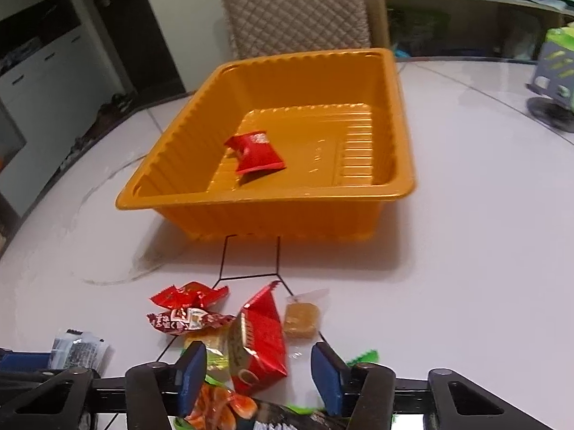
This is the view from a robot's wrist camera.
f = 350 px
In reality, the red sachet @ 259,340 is 3.3 centimeters wide.
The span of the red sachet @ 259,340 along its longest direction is 5.2 centimeters.
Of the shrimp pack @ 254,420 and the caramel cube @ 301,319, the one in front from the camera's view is the shrimp pack.
